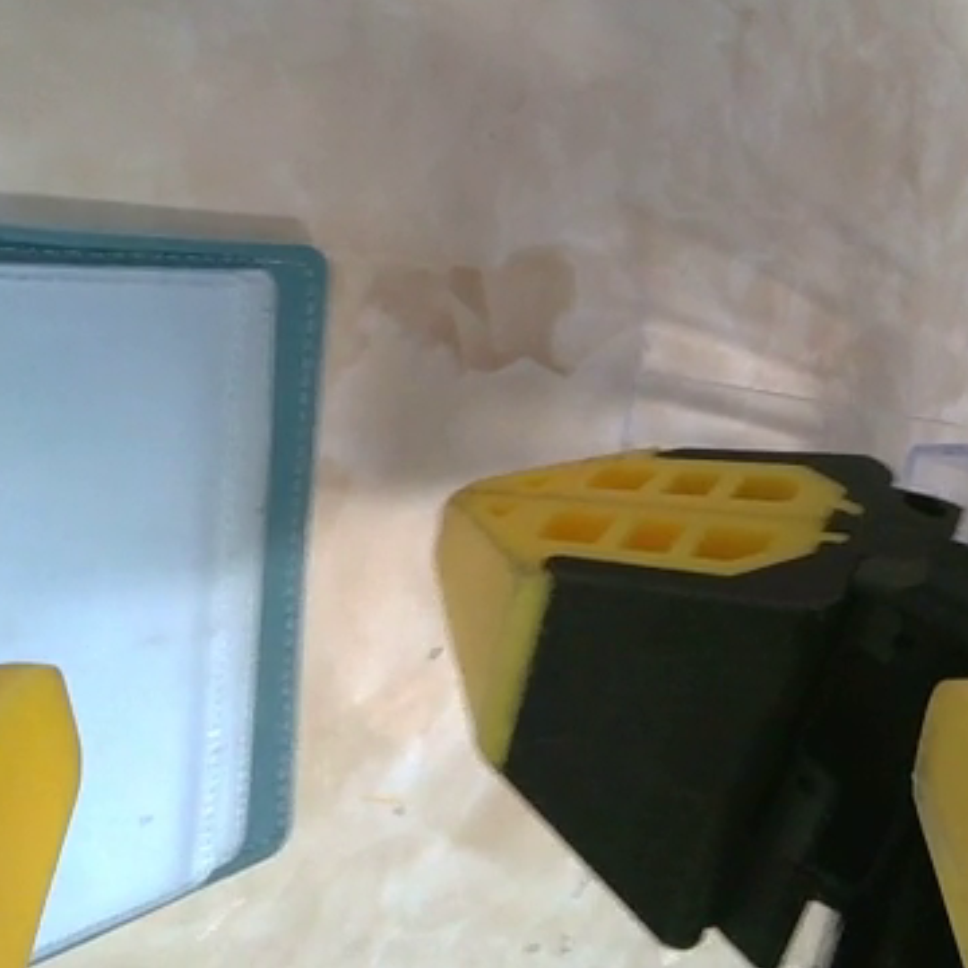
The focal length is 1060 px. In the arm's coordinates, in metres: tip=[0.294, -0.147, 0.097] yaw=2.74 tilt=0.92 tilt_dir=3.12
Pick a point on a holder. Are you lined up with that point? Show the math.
Holder: pixel (52, 493)
Going straight down, the gripper lands at: (59, 534)
Gap right in the image ≈ -0.001 m
Gap up in the image ≈ 0.006 m
Image right, in the arm's axes = (cos(yaw), sin(yaw)) = (cos(2.74), sin(2.74)) = (-0.920, 0.391)
Image up, in the arm's axes = (-sin(yaw), cos(yaw)) = (-0.391, -0.920)
Move = gap right × image right + gap up × image up = -0.001 × (-0.920, 0.391) + 0.006 × (-0.391, -0.920) = (-0.001, -0.006) m
New position = tip + move = (0.294, -0.147) + (-0.001, -0.006) = (0.293, -0.153) m
Length of the move = √((-0.001)² + (-0.006)²) = 0.006 m
Lined up (within 0.02 m)? 0.006 < 0.02, so yes
